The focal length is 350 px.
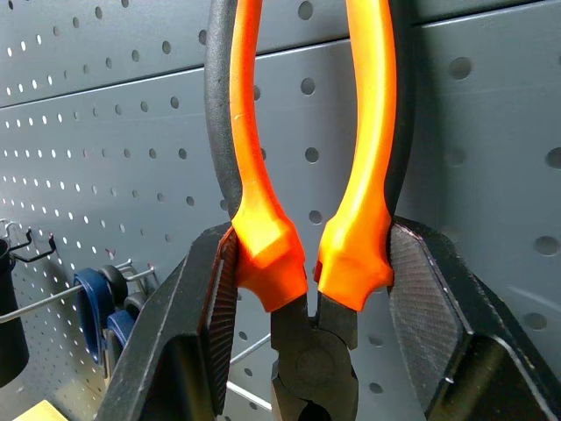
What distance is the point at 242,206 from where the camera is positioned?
0.275 feet

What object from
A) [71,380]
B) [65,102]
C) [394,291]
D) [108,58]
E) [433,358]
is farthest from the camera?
[71,380]

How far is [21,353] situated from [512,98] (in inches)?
16.03

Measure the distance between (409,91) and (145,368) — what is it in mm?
83

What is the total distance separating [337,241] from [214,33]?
0.057 metres

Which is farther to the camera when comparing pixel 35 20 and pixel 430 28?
pixel 35 20

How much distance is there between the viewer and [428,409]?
6.8cm

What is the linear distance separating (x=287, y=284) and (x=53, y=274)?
0.316m

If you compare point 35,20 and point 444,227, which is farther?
point 35,20

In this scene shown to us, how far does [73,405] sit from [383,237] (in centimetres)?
50.0

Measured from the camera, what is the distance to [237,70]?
8.0 centimetres

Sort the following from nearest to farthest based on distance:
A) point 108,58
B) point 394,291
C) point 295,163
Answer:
point 394,291, point 295,163, point 108,58

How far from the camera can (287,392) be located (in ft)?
0.300

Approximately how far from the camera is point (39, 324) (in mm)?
395

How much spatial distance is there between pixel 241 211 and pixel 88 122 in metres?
0.172

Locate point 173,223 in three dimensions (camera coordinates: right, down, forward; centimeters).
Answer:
(-5.6, 0.9, 19.2)

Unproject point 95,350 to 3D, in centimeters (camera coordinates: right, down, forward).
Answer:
(-11.2, 9.0, 21.3)

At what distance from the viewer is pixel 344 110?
0.391ft

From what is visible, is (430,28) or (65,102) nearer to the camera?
(430,28)

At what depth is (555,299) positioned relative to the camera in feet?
0.330

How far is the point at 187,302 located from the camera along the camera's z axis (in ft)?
0.216

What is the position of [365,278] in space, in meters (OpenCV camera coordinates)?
(0.022, 0.018, 0.085)

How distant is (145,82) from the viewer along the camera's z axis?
171 millimetres
